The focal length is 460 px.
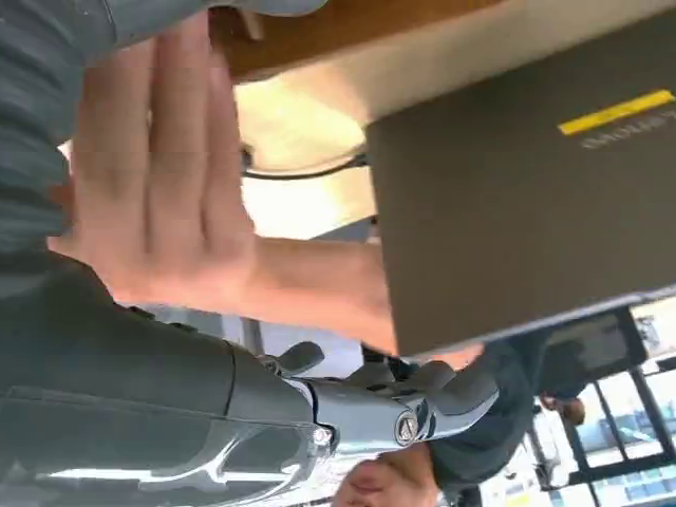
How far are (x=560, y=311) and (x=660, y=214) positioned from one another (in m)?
0.08

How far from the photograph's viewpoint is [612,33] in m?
0.36

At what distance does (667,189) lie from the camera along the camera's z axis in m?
0.25

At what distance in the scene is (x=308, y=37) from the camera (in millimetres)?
174

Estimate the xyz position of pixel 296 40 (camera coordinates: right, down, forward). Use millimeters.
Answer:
(-15, -81, 175)

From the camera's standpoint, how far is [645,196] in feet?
0.82

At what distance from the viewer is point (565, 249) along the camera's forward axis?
0.820 feet

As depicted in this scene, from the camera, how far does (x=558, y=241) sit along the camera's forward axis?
0.26 m

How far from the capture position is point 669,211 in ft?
0.78

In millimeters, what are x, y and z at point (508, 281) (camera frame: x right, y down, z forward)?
(97, 16, 252)

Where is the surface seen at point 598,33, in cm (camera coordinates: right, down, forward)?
(22.1, -18.7, 36.9)

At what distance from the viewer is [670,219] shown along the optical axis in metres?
0.23

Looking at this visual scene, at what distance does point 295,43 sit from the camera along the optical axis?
175 mm
